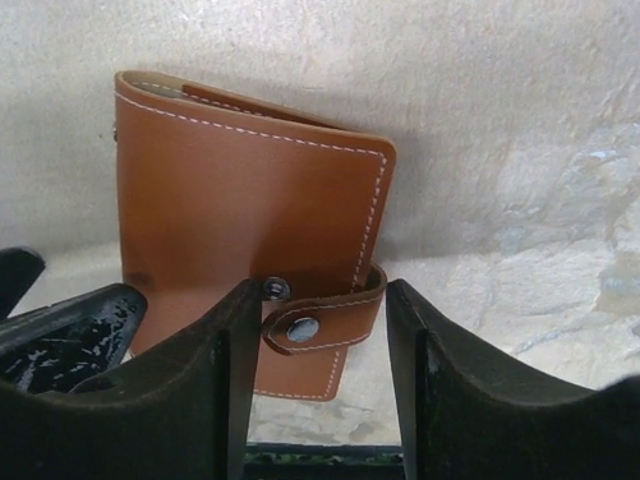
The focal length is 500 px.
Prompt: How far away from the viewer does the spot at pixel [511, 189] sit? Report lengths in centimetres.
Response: 14.2 centimetres

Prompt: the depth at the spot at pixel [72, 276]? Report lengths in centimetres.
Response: 18.9 centimetres

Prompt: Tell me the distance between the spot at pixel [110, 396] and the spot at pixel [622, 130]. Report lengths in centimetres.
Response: 13.3 centimetres

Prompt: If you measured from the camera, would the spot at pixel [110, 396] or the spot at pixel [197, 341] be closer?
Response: the spot at pixel [110, 396]

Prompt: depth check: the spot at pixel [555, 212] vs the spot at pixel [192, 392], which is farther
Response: the spot at pixel [555, 212]

